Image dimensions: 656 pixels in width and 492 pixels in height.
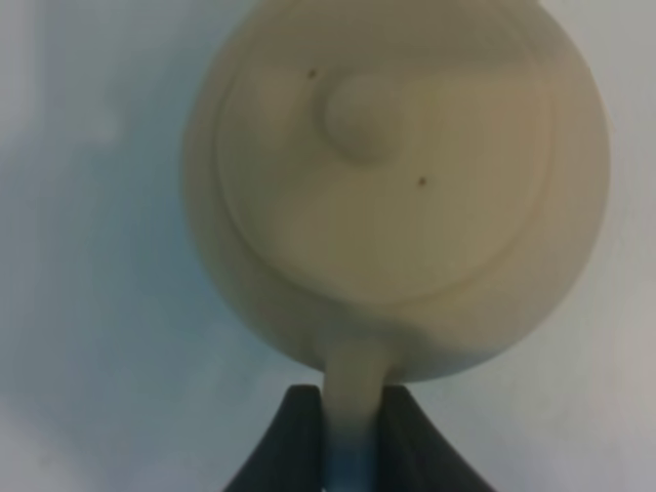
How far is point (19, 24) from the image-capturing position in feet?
0.772

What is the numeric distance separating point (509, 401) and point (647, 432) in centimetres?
4.0

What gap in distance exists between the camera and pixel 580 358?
192 millimetres

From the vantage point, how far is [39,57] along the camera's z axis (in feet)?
0.765

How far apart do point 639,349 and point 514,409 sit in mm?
41

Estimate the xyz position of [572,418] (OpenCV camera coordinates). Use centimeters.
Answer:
(7.6, 5.4, 19.4)

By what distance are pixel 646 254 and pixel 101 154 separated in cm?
18.2

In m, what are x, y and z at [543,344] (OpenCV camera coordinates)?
(0.067, 0.032, 0.195)

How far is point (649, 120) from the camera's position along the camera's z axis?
184 millimetres

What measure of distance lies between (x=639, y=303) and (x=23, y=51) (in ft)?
0.755

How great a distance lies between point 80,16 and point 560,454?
0.727ft

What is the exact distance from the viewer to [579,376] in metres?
0.193

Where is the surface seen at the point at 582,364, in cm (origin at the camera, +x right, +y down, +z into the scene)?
(7.8, 3.7, 19.2)

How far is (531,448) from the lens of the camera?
0.649 feet

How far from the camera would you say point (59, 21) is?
0.231 metres

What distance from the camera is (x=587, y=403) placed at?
0.632 feet

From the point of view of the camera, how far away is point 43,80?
23.3 cm
